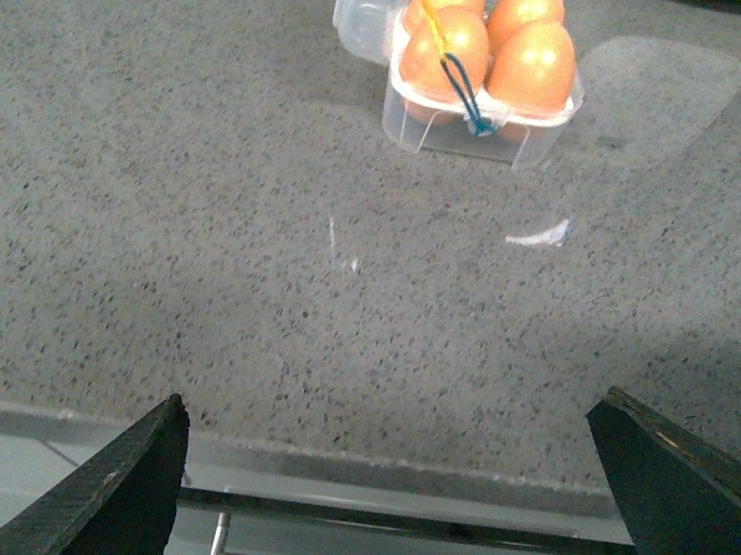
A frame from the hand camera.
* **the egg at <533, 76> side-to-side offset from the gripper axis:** Right: 8.3 cm
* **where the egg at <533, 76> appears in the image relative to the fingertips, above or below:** Above
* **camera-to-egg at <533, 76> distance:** 23.6 cm
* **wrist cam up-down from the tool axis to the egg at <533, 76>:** Up: 4.6 cm
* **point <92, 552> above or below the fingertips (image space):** Below
